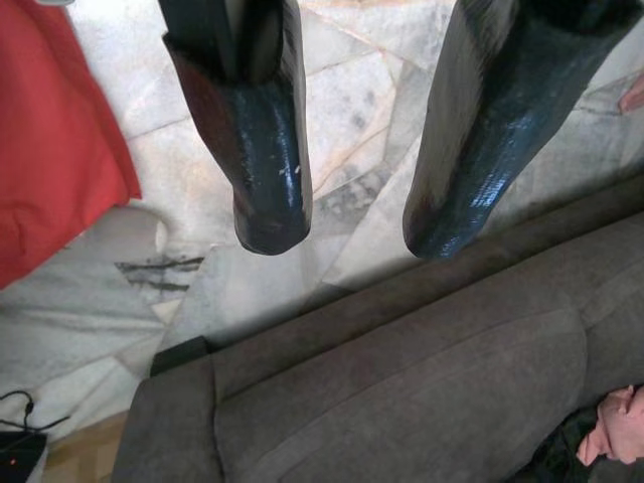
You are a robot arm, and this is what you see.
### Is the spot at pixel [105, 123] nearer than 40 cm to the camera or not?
no

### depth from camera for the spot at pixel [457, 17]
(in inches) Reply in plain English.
The spot at pixel [457, 17] lies at roughly 2.9 in from the camera.

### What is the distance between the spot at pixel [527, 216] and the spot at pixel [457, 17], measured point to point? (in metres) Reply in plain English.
Going straight from the spot at pixel [527, 216] to the spot at pixel [457, 17] covers 1.148 m.

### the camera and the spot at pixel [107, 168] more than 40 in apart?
no

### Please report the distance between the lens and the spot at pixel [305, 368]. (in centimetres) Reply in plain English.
Seen from the camera, the spot at pixel [305, 368] lies at a depth of 77.2 cm.

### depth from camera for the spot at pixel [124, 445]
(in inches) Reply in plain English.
The spot at pixel [124, 445] sits 30.1 in from the camera.

